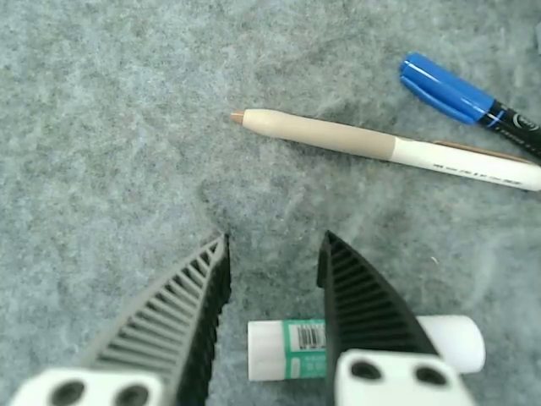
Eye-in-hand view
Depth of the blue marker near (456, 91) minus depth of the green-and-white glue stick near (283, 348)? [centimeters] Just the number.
2.5
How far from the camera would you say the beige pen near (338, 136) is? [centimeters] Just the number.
16.3
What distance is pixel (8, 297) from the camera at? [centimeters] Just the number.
16.0
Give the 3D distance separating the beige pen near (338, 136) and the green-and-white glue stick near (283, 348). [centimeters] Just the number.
8.8
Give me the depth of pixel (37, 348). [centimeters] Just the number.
15.8
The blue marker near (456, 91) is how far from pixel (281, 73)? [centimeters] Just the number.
7.7
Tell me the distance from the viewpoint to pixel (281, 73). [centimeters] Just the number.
17.9
